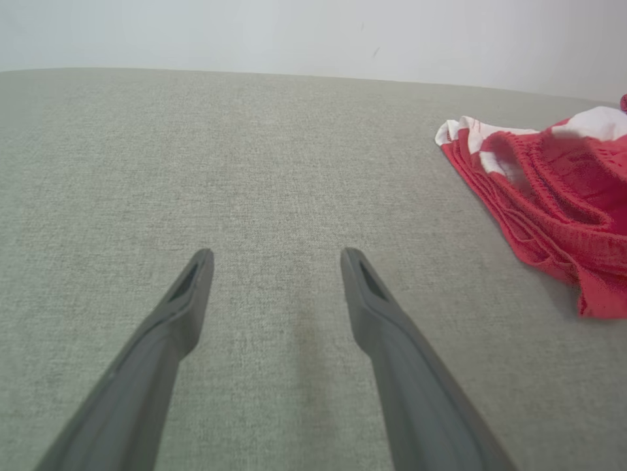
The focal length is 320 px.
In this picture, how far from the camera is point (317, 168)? 22.8 cm
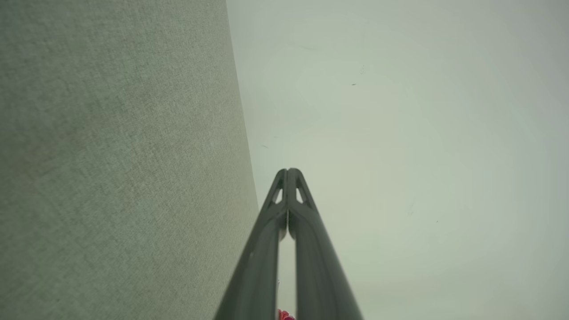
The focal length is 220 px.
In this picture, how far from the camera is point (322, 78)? 52.5 cm
